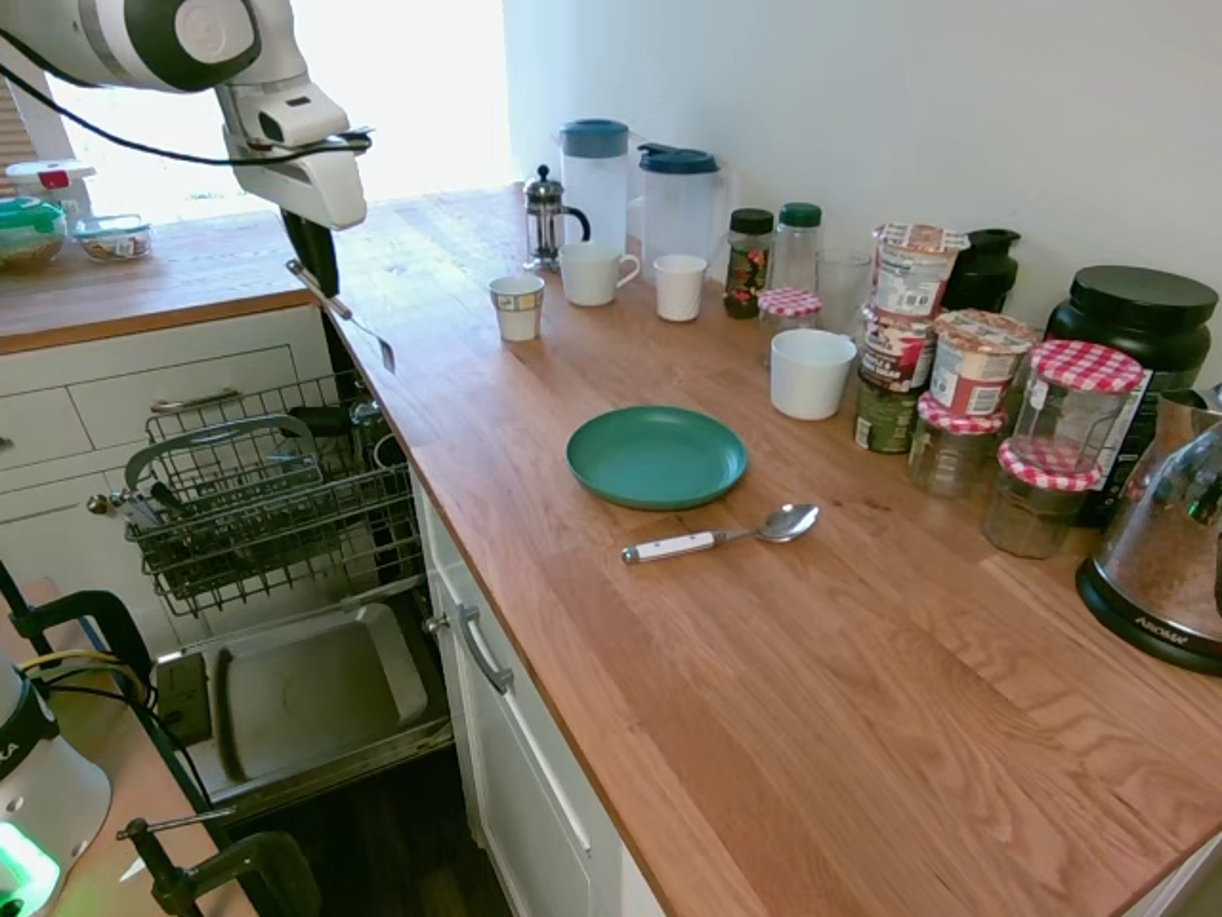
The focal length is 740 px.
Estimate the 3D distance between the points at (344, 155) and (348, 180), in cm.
2.1
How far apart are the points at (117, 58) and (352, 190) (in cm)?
19.3
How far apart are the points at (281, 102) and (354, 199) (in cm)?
9.8
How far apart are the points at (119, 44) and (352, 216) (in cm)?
20.8
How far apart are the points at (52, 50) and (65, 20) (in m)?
0.039
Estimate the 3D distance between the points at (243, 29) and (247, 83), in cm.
5.9
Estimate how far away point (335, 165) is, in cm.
67.5
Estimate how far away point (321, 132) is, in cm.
66.2
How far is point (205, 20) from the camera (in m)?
0.573
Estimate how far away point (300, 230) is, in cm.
77.9
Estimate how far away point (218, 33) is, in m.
0.585
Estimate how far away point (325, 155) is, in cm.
66.9
